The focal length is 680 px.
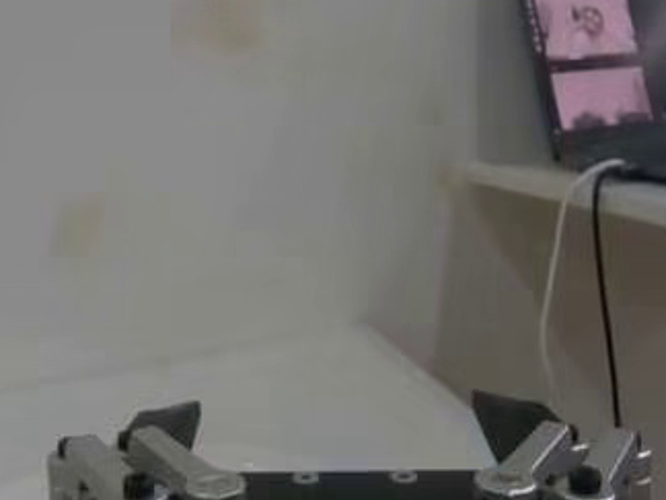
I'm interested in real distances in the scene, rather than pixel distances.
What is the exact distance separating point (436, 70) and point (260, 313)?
1.027 feet

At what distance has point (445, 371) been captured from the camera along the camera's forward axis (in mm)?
784

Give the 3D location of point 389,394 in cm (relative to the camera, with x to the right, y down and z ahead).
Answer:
(4.7, 12.1, 57.2)

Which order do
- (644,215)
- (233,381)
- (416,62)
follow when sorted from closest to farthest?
(644,215), (233,381), (416,62)

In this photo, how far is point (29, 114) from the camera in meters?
0.587

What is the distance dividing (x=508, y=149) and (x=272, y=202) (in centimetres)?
27.7

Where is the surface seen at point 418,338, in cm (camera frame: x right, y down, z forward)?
(9.5, 9.9, 76.5)

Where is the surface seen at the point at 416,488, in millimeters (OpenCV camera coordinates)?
(20, 56, 160)

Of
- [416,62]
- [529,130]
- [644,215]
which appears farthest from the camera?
[529,130]

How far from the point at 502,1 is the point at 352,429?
48.2 centimetres

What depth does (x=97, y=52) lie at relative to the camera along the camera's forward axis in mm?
597

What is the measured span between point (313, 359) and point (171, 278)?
0.520 ft

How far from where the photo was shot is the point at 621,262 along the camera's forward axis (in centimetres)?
77.5

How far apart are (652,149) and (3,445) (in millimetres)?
606

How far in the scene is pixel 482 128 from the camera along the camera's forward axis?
29.37 inches

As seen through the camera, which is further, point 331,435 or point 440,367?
point 440,367

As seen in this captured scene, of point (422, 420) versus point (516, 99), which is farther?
point (516, 99)

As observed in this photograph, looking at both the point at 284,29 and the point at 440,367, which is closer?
the point at 284,29

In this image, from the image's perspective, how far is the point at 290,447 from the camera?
0.495 metres

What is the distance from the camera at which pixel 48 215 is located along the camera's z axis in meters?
0.607

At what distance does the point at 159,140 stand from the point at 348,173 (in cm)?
19.4

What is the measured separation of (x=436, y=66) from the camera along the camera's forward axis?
0.714 metres

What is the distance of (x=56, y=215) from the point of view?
0.609m
